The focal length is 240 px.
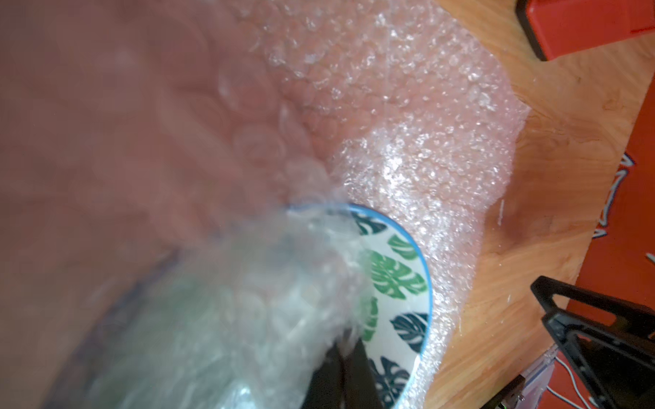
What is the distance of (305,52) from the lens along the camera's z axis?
0.340ft

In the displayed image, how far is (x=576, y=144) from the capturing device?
0.29 m

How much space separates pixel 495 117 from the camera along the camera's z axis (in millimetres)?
181

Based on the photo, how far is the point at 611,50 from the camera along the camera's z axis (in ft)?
0.87

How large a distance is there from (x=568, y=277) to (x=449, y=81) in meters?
0.51

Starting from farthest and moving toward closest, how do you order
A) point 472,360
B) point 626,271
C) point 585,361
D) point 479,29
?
point 626,271
point 472,360
point 585,361
point 479,29

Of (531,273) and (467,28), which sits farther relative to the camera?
(531,273)

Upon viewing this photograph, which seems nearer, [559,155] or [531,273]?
[559,155]

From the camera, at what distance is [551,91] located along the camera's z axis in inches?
8.74

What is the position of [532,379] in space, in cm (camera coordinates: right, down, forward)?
(42.1, 33.4, 49.3)

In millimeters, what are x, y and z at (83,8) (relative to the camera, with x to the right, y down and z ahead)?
(-71, -53, 72)

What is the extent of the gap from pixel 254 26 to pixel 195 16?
2.0 centimetres

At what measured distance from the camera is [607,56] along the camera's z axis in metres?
0.27

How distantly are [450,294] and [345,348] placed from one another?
0.18 meters

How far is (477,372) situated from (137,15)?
44.6cm

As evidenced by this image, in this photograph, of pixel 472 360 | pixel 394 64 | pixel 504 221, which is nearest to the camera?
pixel 394 64

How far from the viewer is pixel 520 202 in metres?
0.25

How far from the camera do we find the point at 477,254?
0.760 feet

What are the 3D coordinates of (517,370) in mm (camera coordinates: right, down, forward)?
(339, 276, 428)

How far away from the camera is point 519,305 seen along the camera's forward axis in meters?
0.34

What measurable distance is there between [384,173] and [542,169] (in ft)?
0.77

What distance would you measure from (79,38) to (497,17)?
0.722 ft

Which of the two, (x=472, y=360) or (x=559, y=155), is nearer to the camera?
(x=559, y=155)
